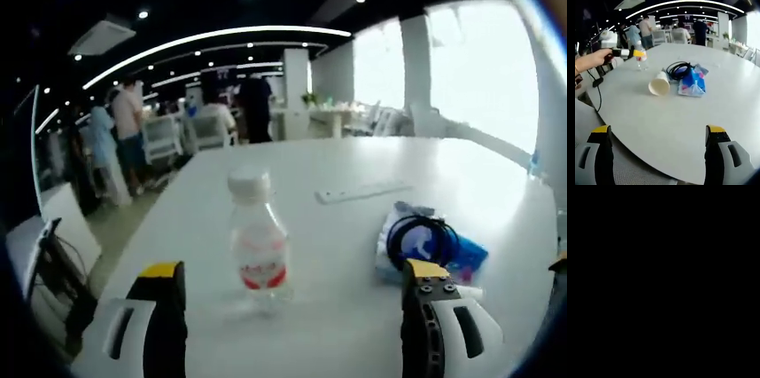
(1) What's the camera's distance to the bottle at (641,58)? No need to be exact.
Solution: approximately 40 cm
(2) What's the camera's distance to the blue packet at (691,85)? No need to be exact.
Solution: approximately 27 cm
(3) What's the camera's distance to the surface at (650,47)? No need to be exact.
Solution: approximately 262 cm
(4) What's the camera's distance to the surface at (703,122)? No need to be exact.
Solution: approximately 20 cm
(5) What's the camera's distance to the tipped paper cup at (659,83)? No need to be exact.
Solution: approximately 27 cm
(6) What's the camera's distance to the surface at (719,49)? No need to be exact.
Solution: approximately 222 cm
(7) Is the surface at (638,71) nearer the camera than the surface at (651,147) is? True or false?
Solution: false
